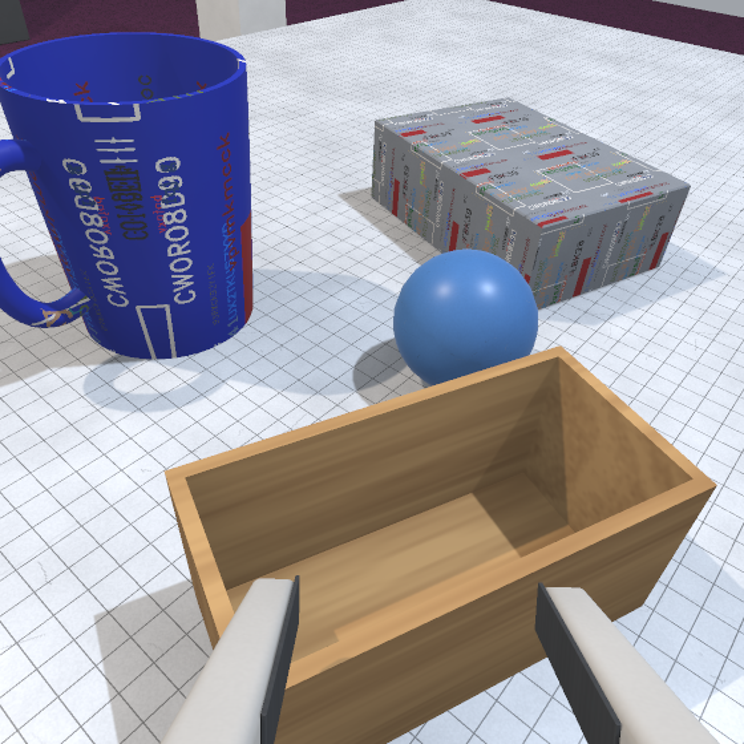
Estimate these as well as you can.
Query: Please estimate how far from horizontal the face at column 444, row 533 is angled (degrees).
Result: ~0 degrees
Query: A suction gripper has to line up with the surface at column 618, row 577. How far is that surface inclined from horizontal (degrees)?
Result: ~90 degrees
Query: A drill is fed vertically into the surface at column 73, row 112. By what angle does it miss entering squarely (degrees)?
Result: ~88 degrees
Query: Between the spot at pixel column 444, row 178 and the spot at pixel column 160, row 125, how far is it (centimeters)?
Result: ~15.9 cm
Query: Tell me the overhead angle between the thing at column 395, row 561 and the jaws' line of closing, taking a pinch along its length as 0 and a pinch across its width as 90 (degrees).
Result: ~28 degrees
